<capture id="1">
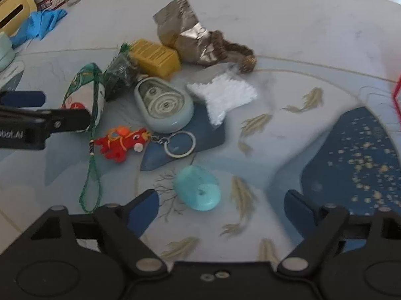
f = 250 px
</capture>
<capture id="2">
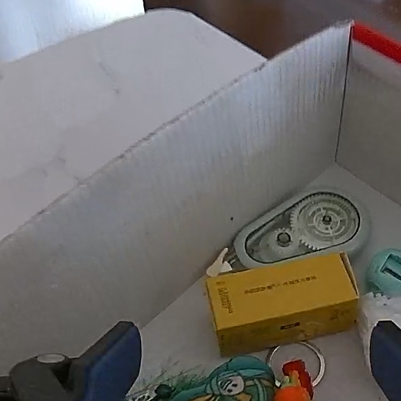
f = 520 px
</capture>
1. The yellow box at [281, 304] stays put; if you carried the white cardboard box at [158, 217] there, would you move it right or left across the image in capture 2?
right
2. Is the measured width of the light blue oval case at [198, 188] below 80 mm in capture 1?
yes
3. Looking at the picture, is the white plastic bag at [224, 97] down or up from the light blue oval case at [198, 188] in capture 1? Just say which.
up
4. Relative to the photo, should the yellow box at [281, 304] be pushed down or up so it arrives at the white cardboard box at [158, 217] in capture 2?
up
